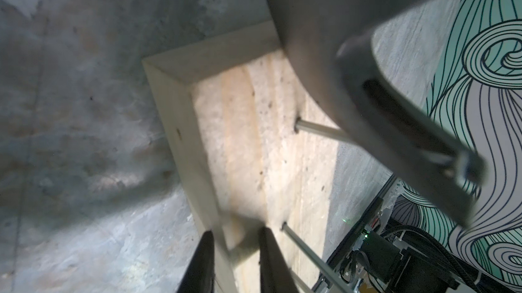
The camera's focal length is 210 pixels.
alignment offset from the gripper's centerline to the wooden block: 0.0 in left, 2.6 in up
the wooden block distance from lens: 2.2 in
